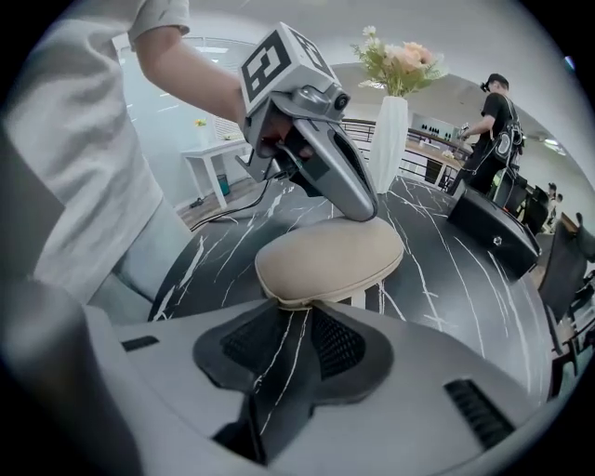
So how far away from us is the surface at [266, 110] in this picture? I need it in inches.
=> From the lens, the surface at [266, 110] is about 3.4 in away.
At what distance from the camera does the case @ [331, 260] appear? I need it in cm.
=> The z-distance from the camera to the case @ [331, 260] is 12.4 cm.
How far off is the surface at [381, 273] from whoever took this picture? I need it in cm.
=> The depth of the surface at [381, 273] is 11.3 cm.
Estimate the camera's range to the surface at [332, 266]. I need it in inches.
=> The estimated depth of the surface at [332, 266] from the camera is 4.9 in.
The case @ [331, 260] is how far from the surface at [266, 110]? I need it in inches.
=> The estimated distance from the case @ [331, 260] to the surface at [266, 110] is 5.4 in.
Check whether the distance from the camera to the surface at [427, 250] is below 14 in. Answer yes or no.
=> Yes.
